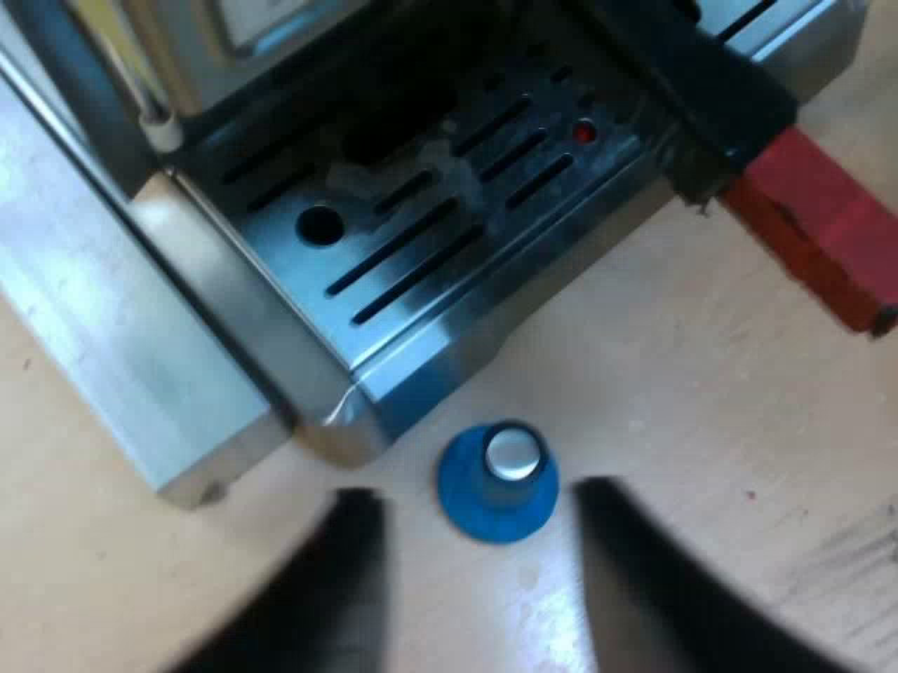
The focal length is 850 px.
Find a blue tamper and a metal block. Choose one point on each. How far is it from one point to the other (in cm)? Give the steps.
Blue tamper: at (498, 481), depth ~ 29.3 cm
Metal block: at (126, 365), depth ~ 31.6 cm
Difference across the image ~ 14.2 cm
Depth difference = 31.6 - 29.3 = 2.3 cm
Total distance = sqrt(difference across the image**2 + depth difference**2) = sqrt(14.2**2 + 2.3**2) = 14.4 cm
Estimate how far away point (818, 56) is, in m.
0.39
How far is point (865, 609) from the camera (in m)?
0.35
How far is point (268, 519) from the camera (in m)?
0.35
